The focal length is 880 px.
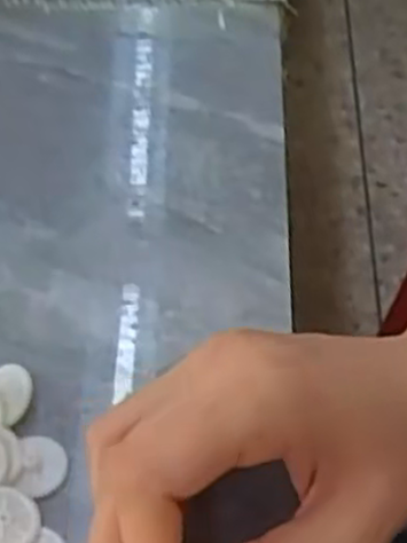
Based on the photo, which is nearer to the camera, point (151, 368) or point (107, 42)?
point (151, 368)

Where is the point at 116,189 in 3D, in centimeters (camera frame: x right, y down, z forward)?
(-3.5, -3.2, 36.2)

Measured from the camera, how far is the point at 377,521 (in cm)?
24.1

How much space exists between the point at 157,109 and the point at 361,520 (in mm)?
214

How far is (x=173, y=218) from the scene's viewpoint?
0.353 m

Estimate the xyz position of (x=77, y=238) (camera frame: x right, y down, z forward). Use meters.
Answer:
(-0.049, -0.012, 0.347)

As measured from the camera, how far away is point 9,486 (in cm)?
27.2

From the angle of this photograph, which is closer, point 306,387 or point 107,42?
point 306,387

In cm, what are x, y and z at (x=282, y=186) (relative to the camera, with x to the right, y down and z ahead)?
(3.2, -3.4, 36.4)

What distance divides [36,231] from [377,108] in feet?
4.238

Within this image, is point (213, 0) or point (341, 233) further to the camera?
point (341, 233)

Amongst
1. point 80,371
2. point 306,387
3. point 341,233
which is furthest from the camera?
point 341,233

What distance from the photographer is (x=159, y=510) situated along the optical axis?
0.711 ft

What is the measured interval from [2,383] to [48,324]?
37 millimetres

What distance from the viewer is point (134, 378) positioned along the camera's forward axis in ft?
1.015

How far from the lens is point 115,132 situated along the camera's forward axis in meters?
0.383

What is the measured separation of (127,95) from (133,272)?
0.098 m

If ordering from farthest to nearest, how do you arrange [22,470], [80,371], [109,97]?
1. [109,97]
2. [80,371]
3. [22,470]

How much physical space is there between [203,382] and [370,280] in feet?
3.608

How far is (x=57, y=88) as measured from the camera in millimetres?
401

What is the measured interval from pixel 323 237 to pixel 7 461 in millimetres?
1096

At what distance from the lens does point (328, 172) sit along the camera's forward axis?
4.723ft

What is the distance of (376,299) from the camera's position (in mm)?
1286
